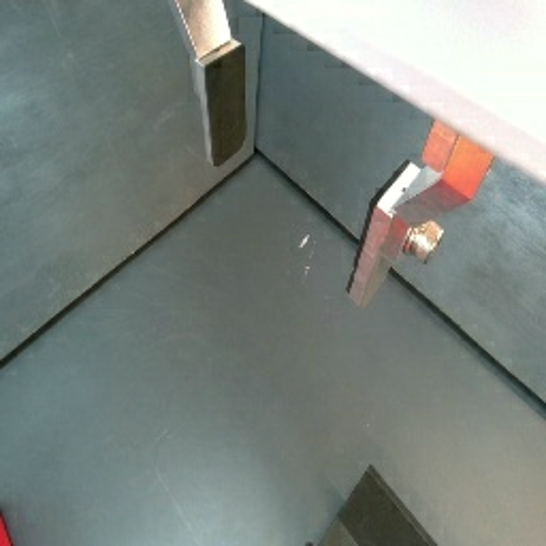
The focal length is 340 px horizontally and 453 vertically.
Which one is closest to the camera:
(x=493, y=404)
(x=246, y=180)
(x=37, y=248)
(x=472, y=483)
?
(x=472, y=483)

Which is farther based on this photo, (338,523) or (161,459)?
(161,459)

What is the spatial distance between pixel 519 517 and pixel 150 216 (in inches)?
15.19

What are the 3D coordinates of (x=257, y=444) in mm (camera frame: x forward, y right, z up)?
(274, -8, -105)

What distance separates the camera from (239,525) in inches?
9.75

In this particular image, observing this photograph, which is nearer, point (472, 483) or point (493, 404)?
point (472, 483)

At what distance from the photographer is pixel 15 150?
0.30 metres

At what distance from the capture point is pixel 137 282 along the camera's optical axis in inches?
13.73

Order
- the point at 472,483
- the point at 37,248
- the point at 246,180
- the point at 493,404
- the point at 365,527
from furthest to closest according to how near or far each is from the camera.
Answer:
the point at 246,180 > the point at 37,248 > the point at 493,404 > the point at 472,483 > the point at 365,527

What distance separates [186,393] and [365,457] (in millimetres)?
156

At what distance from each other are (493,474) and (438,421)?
0.05 meters

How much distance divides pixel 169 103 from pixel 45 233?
0.16 meters

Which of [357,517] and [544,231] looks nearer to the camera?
[357,517]

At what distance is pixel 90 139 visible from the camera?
332 mm

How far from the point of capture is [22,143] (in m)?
0.30

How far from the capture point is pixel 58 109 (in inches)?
12.47

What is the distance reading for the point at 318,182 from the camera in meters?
0.39

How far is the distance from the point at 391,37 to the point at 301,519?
0.825ft

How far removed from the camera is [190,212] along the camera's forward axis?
394 mm

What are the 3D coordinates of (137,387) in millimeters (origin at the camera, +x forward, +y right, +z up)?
(298, -115, -75)

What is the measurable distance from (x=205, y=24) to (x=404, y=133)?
0.26 metres

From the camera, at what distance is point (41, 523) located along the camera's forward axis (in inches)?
9.81

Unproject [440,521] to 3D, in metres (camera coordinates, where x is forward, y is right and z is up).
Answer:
(0.247, 0.130, -0.138)
